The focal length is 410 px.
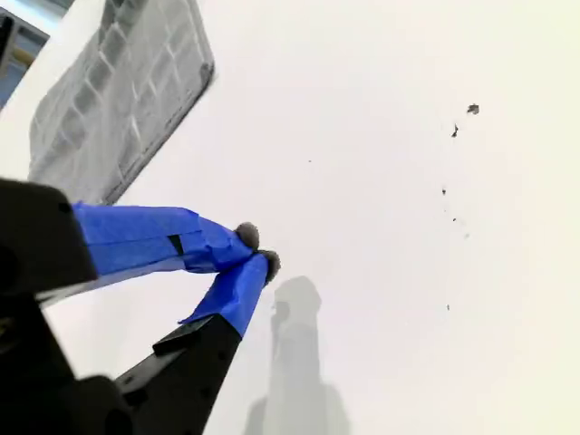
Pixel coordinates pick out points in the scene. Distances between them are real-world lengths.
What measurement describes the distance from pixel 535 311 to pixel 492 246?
0.022 m

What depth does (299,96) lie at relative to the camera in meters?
0.221

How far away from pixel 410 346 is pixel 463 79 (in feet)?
0.327

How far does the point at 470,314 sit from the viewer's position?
124 millimetres

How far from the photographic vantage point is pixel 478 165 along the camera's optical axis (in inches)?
5.45

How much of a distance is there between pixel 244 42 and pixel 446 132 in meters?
0.188

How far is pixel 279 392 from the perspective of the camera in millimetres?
162

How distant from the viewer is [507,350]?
0.114 metres

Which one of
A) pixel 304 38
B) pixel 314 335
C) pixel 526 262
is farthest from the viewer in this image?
pixel 304 38

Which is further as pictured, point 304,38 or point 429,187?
point 304,38

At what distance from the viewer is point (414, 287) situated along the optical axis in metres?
0.139

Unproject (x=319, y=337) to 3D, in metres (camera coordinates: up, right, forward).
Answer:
(-0.047, 0.010, 0.159)

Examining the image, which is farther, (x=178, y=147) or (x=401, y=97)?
(x=178, y=147)

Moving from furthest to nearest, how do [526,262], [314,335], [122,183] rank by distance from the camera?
[122,183]
[314,335]
[526,262]

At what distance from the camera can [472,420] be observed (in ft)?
0.375

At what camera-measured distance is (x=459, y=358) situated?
122mm

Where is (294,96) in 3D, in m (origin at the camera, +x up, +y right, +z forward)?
(0.066, 0.001, 0.224)

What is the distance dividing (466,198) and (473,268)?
0.024 metres

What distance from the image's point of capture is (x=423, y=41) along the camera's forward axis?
0.174m

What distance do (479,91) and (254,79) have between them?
151 mm

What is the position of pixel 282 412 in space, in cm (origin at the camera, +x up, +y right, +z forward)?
(-7.6, -0.4, 15.9)

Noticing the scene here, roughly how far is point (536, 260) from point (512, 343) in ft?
0.080

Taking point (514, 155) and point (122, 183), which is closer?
point (514, 155)
